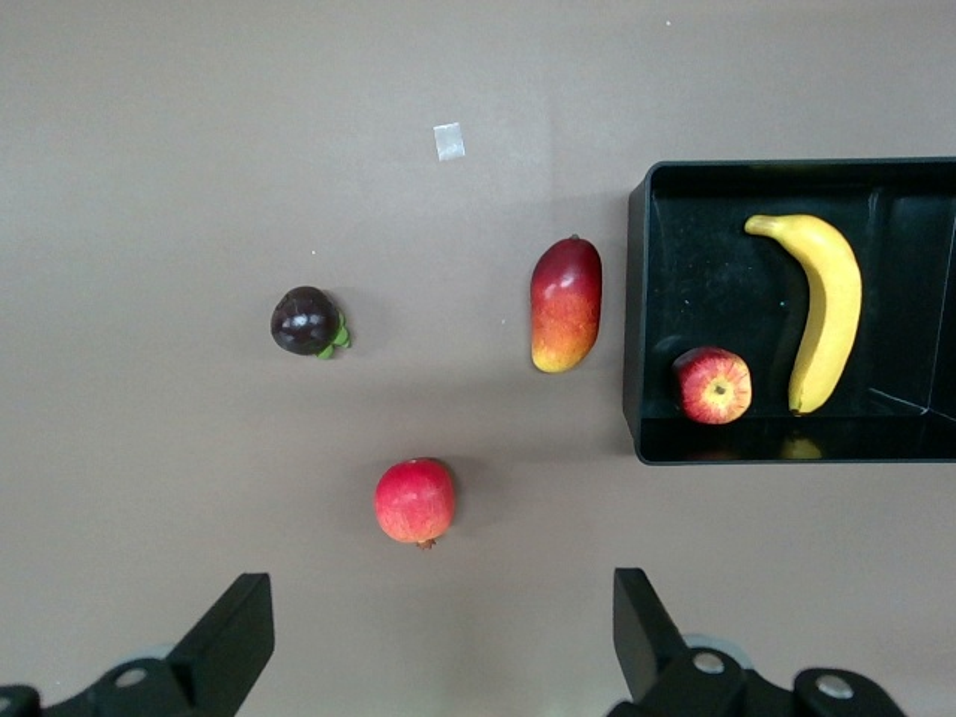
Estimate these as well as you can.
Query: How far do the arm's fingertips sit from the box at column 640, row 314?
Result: My estimate: 34.2 centimeters.
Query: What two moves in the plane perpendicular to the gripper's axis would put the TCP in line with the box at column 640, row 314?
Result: The gripper should go 13.5 centimeters right and 7.6 centimeters up.
